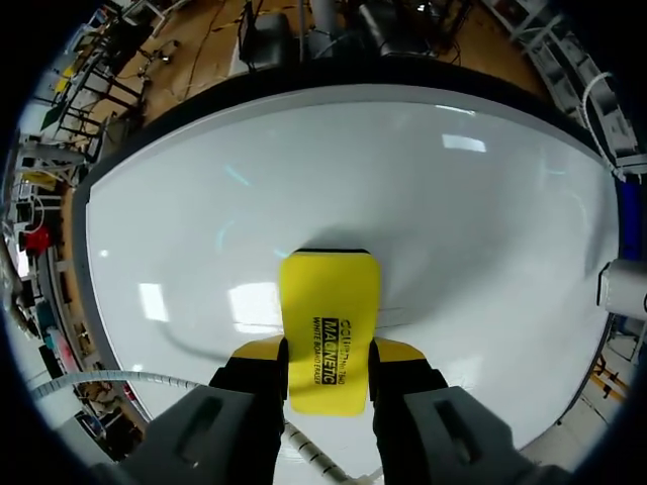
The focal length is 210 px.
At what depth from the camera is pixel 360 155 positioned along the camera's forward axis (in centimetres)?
12.0

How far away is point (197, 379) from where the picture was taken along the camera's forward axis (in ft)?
0.49

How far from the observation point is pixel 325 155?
0.12 metres

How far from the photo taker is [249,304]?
135 millimetres

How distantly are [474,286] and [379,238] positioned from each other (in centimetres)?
7.8

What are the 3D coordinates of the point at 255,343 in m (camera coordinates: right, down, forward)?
(-0.034, 0.045, 0.088)

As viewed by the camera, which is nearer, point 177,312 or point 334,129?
point 334,129

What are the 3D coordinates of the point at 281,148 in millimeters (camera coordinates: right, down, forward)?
(-30, -64, 124)

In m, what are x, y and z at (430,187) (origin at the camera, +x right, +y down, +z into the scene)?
(0.062, -0.037, 0.117)

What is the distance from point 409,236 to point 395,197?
25 millimetres

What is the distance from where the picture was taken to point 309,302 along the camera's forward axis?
0.09 meters

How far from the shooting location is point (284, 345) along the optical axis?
9.2 centimetres

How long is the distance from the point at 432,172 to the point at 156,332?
27.5 cm

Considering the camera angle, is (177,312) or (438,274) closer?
(438,274)

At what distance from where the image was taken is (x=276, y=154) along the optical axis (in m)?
0.12

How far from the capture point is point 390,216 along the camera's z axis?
122 mm

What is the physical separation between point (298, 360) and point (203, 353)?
11.1 cm

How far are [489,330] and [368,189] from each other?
143 millimetres

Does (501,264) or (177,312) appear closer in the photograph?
(501,264)

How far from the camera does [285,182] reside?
0.413 ft
